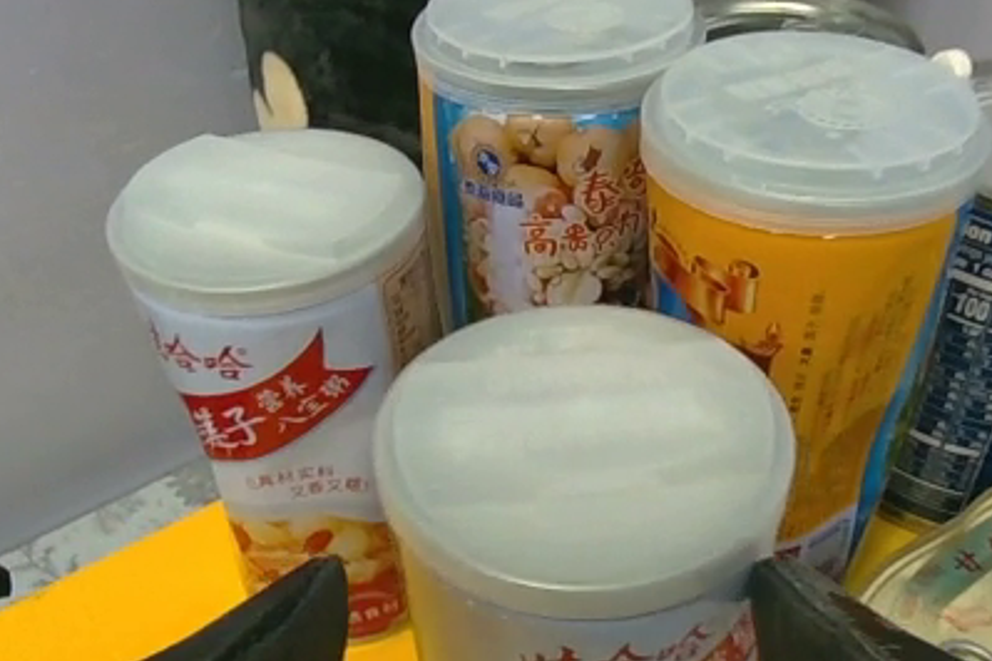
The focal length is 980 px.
In a horizontally flipped, selfie-style version of this photo, is the white lid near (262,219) on the left or right?
right
Would it be wrong to say the white lid is in the left half of the picture?
no
